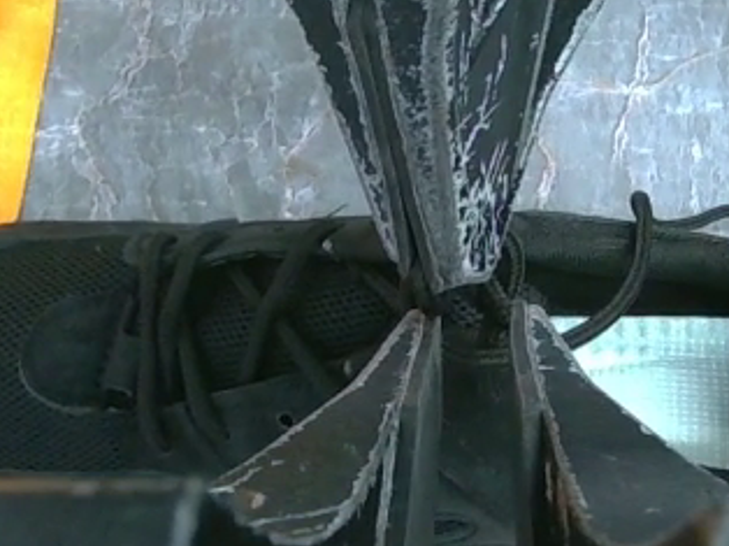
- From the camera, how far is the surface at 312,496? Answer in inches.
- 3.1 in
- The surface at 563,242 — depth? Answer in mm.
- 201 mm
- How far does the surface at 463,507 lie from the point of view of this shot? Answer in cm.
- 19.8 cm
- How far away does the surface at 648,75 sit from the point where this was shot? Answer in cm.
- 33.0 cm
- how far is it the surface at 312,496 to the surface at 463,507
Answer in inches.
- 5.0 in
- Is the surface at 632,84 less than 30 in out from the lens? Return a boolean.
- true
